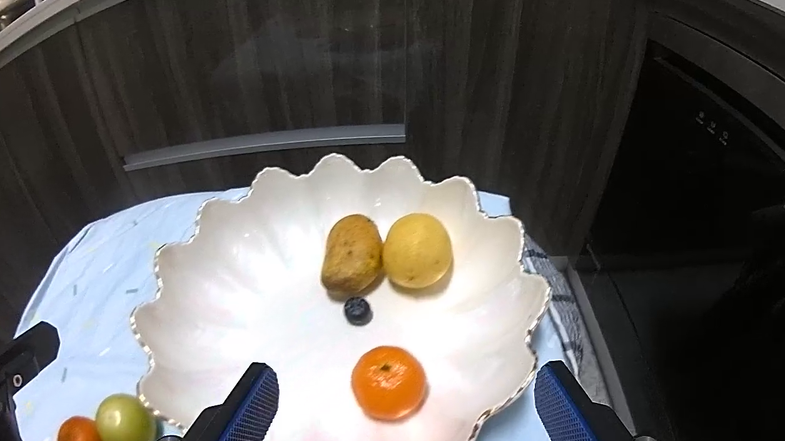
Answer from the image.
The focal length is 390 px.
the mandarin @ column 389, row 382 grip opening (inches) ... 1.8
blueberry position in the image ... column 358, row 310
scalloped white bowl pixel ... column 201, row 331
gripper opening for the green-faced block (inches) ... not visible
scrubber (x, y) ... scrubber not found
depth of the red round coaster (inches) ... not in the image
